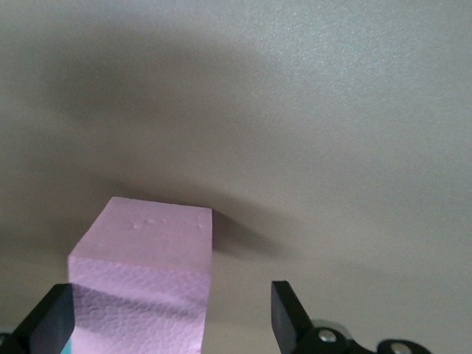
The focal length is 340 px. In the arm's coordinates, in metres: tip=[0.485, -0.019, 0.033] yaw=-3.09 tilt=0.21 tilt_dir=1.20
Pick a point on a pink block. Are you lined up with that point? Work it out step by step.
Pink block: pixel (139, 266)
Going straight down, the gripper lands at: (173, 286)
Error right in the picture ≈ -0.010 m
Error up in the picture ≈ 0.028 m
Picture right, in the arm's axes = (cos(yaw), sin(yaw)) = (cos(-3.09), sin(-3.09)) = (-0.999, -0.052)
Picture up, in the arm's axes = (-sin(yaw), cos(yaw)) = (0.052, -0.999)
Move = error right · picture right + error up · picture up = -0.010 · (-0.999, -0.052) + 0.028 · (0.052, -0.999) = (0.011, -0.027) m
Target = tip + move = (0.485, -0.019) + (0.011, -0.027) = (0.496, -0.046) m
Length of the move = √(0.011² + (-0.027)²) = 0.029 m
Lined up (within 0.02 m)? 0.029 ≥ 0.02, so no
